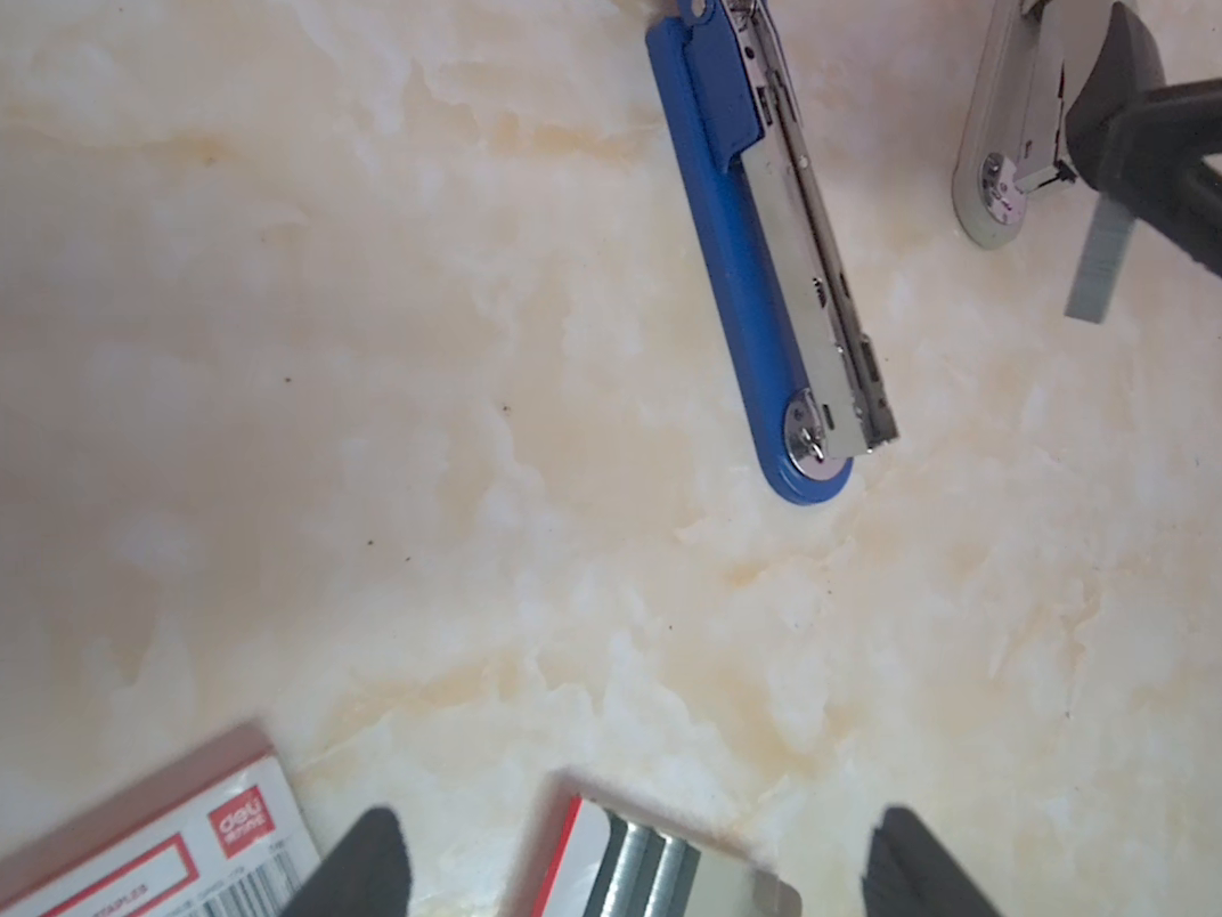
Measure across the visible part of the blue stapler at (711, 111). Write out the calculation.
True span ≈ 3.9 cm
Endpoints: (668, 124), (791, 90)
Span in pixels = √((791 - 668)² + (124 - 90)²) = 128 px
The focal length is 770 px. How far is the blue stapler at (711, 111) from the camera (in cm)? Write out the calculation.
Depth = focal length · true span / span in pixels = 770 · 3.9 / 128 = 23.5 cm
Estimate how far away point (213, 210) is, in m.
0.18
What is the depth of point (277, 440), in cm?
18.0
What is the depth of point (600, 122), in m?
0.23
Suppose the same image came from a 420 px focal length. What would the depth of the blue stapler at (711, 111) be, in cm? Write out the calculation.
Depth = focal length · true span / span in pixels = 420 · 3.9 / 128 = 12.8 cm
